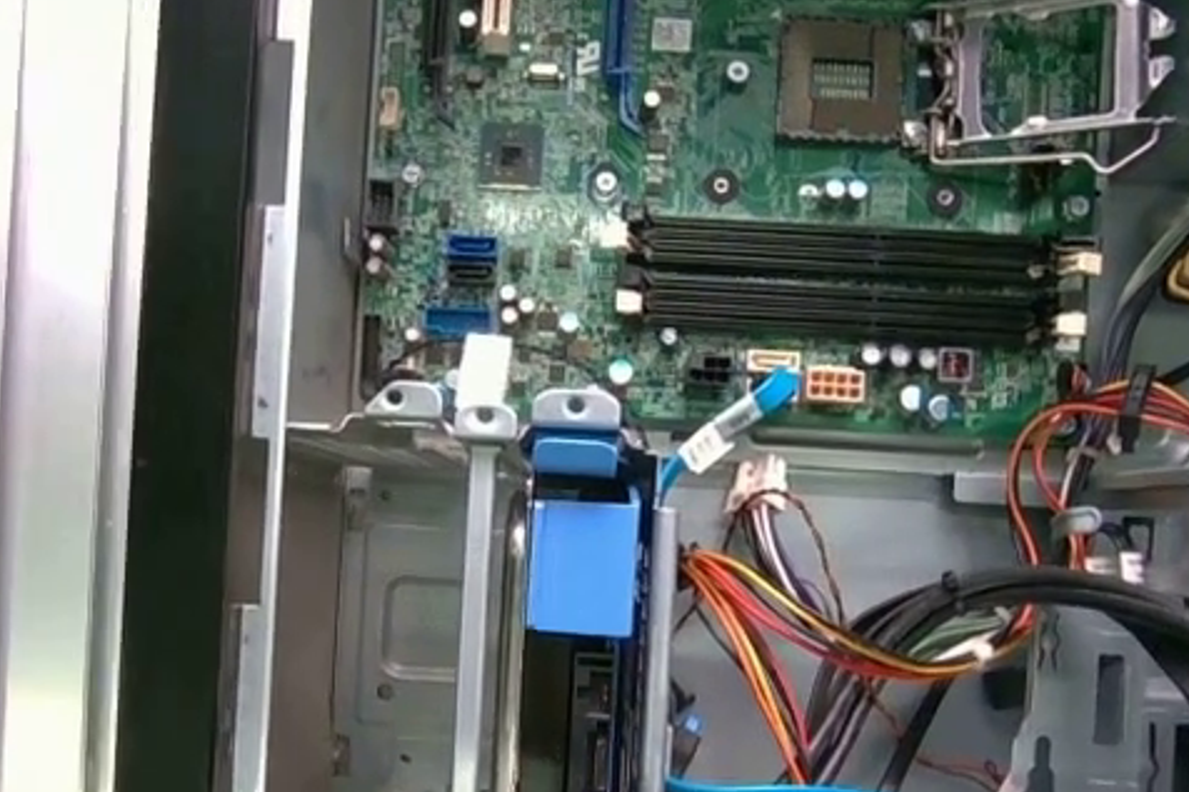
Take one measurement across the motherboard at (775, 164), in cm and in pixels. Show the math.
Real size ≈ 24.3 cm
Edges: (372, 146), (1096, 180)
Size in pixels = √((1096 − 372)² + (180 − 146)²) = 725 px
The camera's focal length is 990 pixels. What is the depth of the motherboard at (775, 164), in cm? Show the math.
Distance = focal length × real size / size in pixels = 990 × 24.3 / 725 = 33.2 cm
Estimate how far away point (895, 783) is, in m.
0.334
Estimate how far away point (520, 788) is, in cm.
20.0
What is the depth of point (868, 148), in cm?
33.0
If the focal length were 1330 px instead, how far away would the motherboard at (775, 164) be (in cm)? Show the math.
Distance = focal length × real size / size in pixels = 1330 × 24.3 / 725 = 44.6 cm
